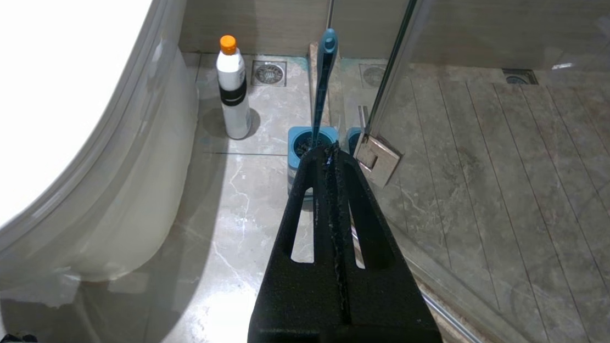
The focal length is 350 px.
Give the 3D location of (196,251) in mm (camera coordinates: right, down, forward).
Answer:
(-221, 161, 703)

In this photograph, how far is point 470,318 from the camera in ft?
2.09

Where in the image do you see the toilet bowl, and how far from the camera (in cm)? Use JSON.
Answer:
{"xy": [49, 116], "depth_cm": 37.8}

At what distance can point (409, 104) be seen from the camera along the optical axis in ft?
1.34

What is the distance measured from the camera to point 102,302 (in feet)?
2.11

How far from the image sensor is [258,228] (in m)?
0.74

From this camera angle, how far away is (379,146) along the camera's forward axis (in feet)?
1.59

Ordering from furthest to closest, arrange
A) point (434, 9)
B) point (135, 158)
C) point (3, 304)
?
1. point (3, 304)
2. point (135, 158)
3. point (434, 9)

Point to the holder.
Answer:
(304,142)

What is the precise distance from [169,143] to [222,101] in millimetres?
144

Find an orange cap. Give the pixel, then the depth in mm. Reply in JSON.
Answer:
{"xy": [229, 45], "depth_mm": 653}

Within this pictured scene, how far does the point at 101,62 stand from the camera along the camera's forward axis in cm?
42.9

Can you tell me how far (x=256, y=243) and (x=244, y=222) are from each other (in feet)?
0.18

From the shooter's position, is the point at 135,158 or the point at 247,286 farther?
the point at 247,286

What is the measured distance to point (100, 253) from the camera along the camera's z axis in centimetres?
52.0

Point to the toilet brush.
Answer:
(324, 77)

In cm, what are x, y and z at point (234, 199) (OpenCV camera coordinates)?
(-15.6, 6.0, 76.5)

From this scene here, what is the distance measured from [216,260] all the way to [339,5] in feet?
2.10

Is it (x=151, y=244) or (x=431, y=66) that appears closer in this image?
(x=431, y=66)

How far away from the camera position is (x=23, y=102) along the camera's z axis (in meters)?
0.39

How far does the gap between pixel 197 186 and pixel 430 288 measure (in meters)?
0.52
